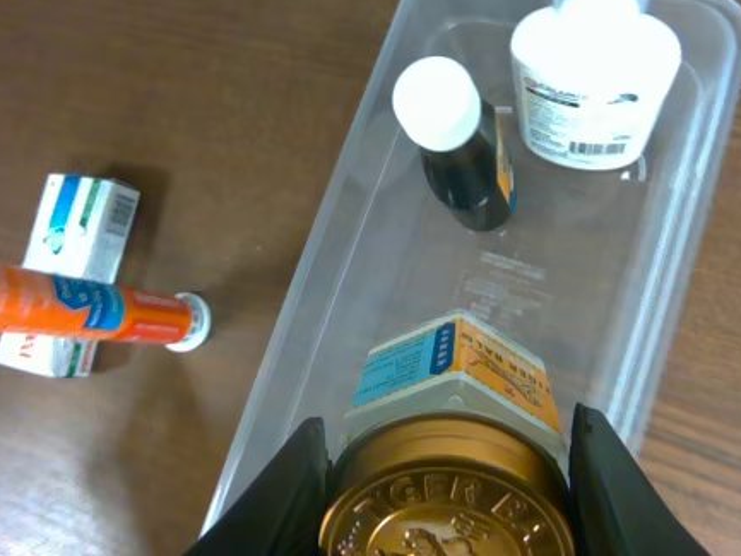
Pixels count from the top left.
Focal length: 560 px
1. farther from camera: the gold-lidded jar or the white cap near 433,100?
The white cap.
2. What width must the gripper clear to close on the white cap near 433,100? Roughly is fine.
30 millimetres.
